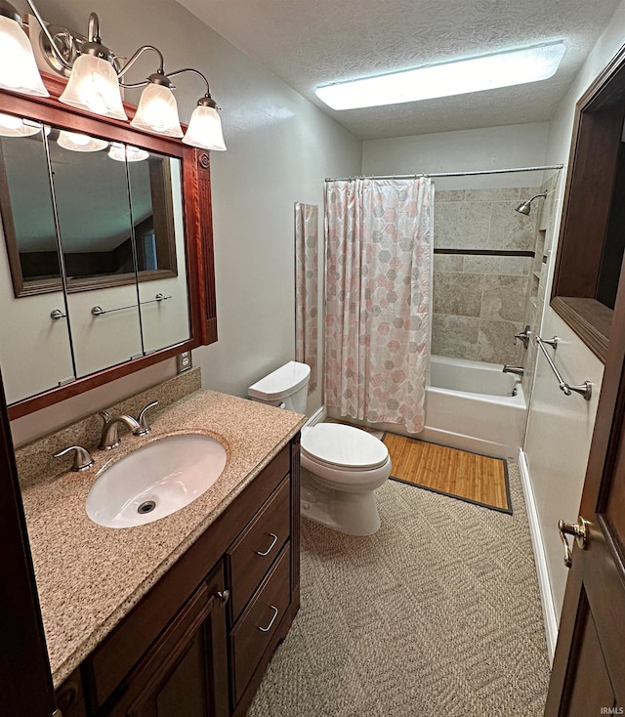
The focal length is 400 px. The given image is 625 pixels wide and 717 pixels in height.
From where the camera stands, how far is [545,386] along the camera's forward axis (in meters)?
2.17

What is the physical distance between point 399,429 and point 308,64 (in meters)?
2.42

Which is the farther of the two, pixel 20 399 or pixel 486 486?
pixel 486 486

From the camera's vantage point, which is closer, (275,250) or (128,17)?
(128,17)

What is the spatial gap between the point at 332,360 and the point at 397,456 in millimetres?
861

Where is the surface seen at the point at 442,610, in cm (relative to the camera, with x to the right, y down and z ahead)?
(56, 108, 174)

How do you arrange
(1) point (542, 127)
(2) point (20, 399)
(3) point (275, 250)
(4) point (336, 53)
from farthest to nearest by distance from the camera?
(1) point (542, 127) > (3) point (275, 250) > (4) point (336, 53) > (2) point (20, 399)

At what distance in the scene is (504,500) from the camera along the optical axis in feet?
7.95

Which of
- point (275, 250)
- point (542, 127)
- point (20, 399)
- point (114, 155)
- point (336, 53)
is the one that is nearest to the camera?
point (20, 399)

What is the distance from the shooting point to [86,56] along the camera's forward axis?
1.03m

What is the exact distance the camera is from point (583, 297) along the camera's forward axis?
198 cm

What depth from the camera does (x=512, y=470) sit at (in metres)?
2.72

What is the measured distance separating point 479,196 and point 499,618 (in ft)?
9.53

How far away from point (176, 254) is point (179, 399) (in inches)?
22.9

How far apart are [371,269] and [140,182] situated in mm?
1785

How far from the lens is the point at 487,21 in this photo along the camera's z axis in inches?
61.5

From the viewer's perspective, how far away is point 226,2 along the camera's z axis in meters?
1.46

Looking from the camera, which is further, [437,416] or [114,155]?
[437,416]

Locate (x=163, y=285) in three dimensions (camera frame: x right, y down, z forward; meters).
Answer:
(-0.56, -0.27, 1.53)

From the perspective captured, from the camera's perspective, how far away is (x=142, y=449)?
133 cm

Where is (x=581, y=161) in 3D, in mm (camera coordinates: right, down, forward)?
(1232, -901, 1854)

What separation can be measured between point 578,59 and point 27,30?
2201mm

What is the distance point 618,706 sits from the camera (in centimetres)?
63
